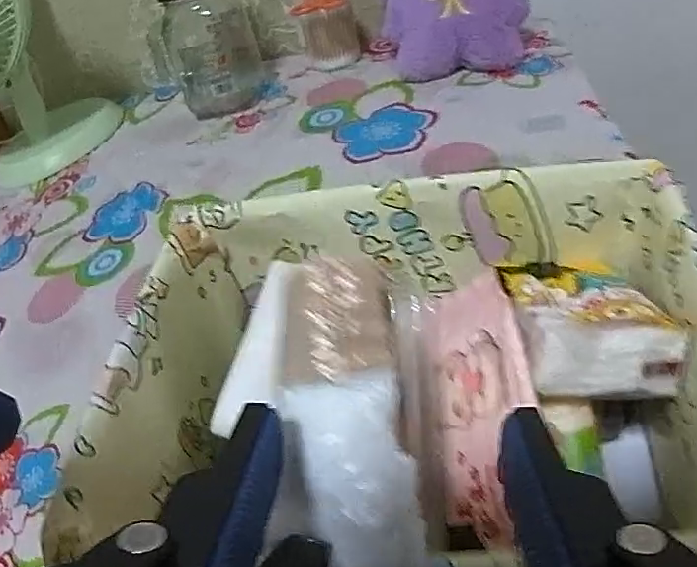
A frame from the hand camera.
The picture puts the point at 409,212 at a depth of 229mm.
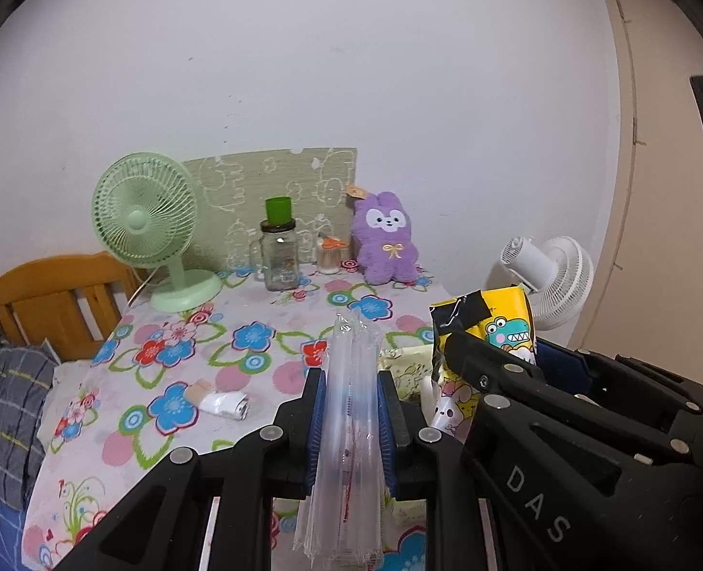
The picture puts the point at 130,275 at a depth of 597mm.
